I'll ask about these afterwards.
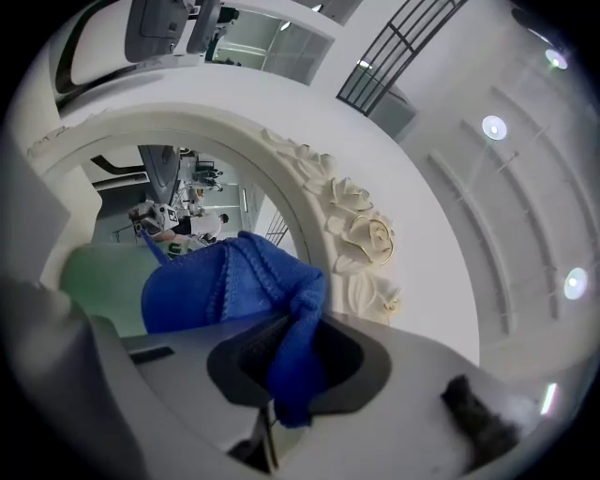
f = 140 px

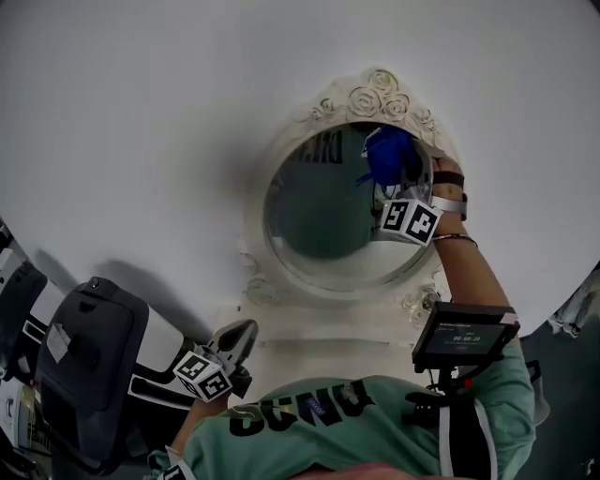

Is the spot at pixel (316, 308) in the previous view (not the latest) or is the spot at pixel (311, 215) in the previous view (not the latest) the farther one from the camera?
It would be the spot at pixel (311, 215) in the previous view (not the latest).

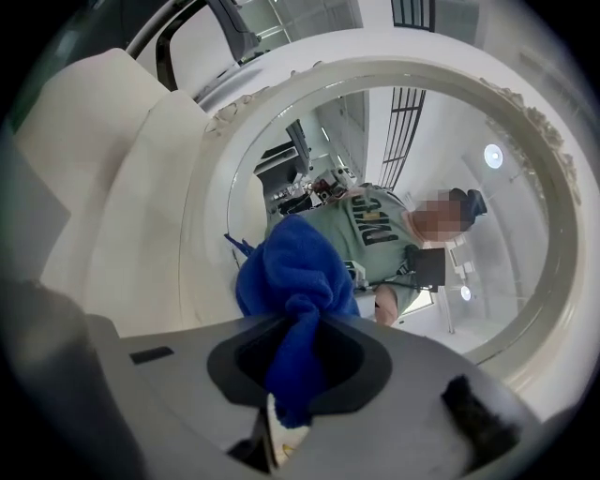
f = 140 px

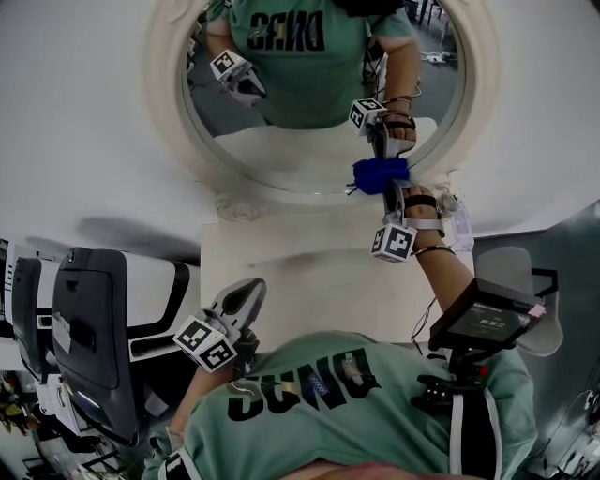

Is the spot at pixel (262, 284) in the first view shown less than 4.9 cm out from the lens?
no

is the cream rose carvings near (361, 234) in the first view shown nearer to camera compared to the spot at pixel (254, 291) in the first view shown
no

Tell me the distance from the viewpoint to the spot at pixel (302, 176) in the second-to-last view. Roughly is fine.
Approximately 97 cm.

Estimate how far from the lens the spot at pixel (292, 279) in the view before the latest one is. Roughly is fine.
Approximately 10 cm.

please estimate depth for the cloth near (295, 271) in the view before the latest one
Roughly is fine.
It's 10 cm away.

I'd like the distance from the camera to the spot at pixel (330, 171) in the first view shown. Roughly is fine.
The depth is 16 cm.

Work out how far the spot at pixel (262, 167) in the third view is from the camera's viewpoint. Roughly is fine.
Somewhere near 81 cm.

